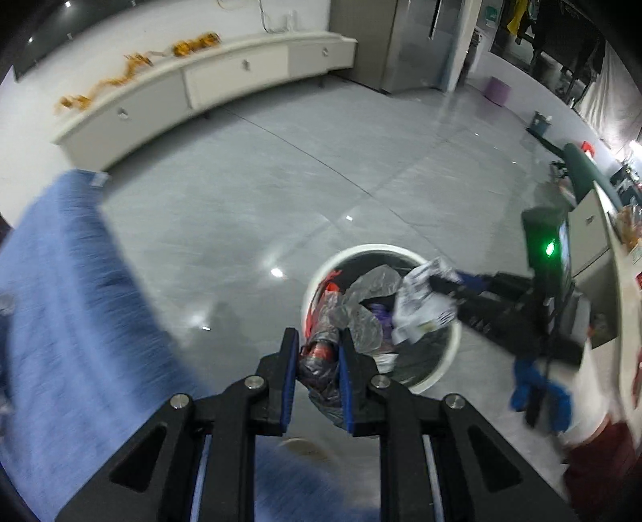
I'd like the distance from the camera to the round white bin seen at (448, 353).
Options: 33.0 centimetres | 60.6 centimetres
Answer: 33.0 centimetres
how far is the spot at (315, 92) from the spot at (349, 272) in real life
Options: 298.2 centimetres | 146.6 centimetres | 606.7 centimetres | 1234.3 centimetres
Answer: 146.6 centimetres
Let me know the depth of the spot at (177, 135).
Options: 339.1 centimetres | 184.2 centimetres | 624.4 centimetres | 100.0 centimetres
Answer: 100.0 centimetres
